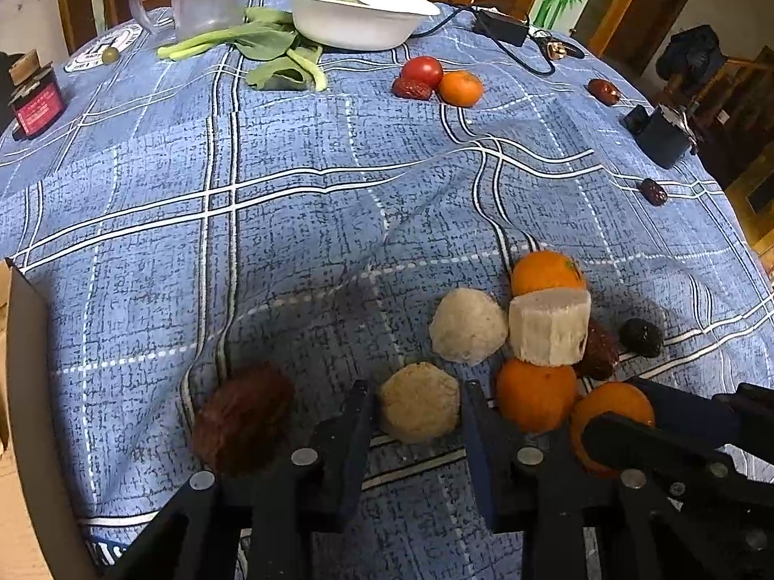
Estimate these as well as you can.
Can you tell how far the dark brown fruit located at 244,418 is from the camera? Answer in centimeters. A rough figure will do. 10 cm
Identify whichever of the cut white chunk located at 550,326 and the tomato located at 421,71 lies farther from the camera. The tomato
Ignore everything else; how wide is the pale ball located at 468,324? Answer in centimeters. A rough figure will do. 3 cm
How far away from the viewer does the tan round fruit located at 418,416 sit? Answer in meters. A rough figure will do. 0.11 m
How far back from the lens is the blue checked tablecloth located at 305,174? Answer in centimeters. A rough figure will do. 17 cm
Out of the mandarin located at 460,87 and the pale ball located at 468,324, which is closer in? The pale ball
